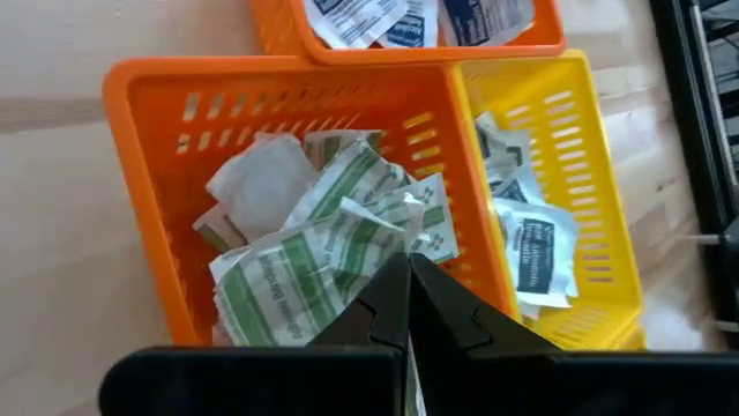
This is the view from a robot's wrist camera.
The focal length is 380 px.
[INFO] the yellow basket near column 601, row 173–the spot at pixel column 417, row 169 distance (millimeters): 124
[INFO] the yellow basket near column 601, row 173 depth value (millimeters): 213
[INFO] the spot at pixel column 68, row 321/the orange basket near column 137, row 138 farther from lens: spot at pixel column 68, row 321
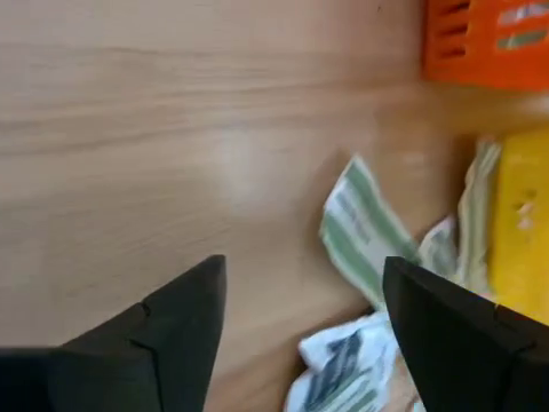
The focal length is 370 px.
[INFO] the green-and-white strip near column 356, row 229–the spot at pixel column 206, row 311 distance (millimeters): 72
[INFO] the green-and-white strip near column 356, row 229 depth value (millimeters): 136
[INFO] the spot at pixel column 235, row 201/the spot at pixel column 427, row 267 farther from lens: spot at pixel column 427, row 267
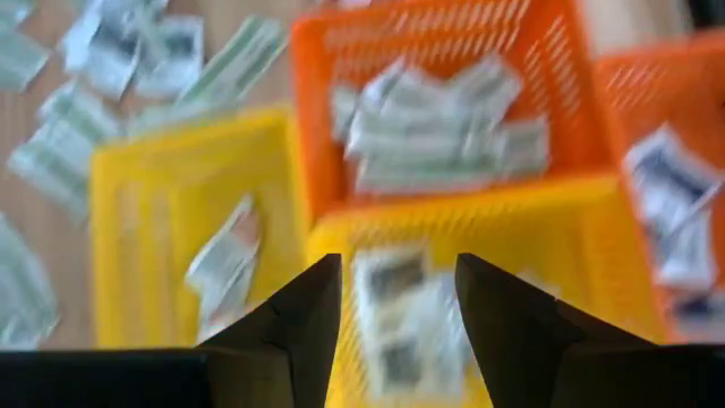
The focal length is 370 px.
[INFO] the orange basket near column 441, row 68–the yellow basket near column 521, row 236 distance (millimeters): 118
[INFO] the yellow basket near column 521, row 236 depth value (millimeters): 220
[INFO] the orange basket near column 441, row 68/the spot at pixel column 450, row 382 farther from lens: orange basket near column 441, row 68
